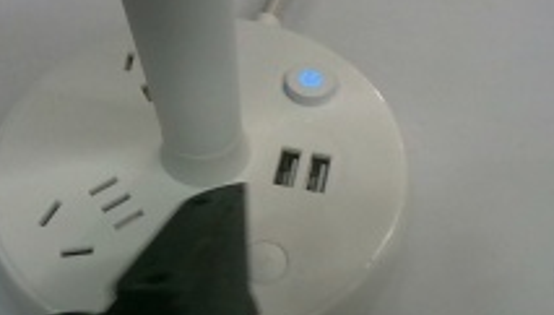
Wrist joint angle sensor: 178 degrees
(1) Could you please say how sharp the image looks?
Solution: Slightly blurry and low in detail
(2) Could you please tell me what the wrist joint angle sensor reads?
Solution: The wrist joint angle sensor reads 178 degrees.
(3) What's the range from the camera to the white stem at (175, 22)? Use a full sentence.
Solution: The distance from the camera to the white stem at (175, 22) comes out to 116 mm.
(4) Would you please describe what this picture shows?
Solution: A white round base with an upright stem, power outlet slots, USB ports and a glowing blue button sits on a pale surface, with a dark gripper part in front of it.
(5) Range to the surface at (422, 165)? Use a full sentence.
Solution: The distance between the lens and the surface at (422, 165) is 198 mm.
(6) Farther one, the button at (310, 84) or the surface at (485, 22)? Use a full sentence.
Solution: Of the two, the button at (310, 84) and the surface at (485, 22), the farther is the surface at (485, 22).
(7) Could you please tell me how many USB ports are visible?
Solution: Two USB ports
